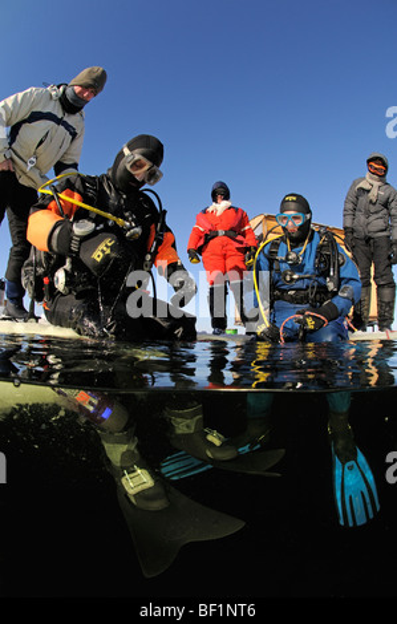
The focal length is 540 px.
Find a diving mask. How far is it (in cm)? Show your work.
Position in the image: (142, 167)
Edges: (124, 152), (158, 181)
Size in the image = sqrt((158 - 124)^2 + (181 - 152)^2) = 45 px
True size: about 20.4 cm
Depth = focal length * true size / size in the image = 540 * 20.4 / 45 = 244.8 cm
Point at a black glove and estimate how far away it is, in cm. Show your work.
Position in the image: (181, 284)
Edges: (175, 262), (183, 307)
Size in the image = sqrt((183 - 175)^2 + (307 - 262)^2) = 46 px
True size: about 22.6 cm
Depth = focal length * true size / size in the image = 540 * 22.6 / 46 = 265.3 cm
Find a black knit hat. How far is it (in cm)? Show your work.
Position in the image: (90, 78)
Edges: (69, 82), (106, 77)
Size in the image = sqrt((106 - 69)^2 + (82 - 77)^2) = 37 px
True size: about 19.9 cm
Depth = focal length * true size / size in the image = 540 * 19.9 / 37 = 290.4 cm
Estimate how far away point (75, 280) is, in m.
2.375
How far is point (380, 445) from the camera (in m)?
2.134
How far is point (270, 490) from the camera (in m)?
1.816
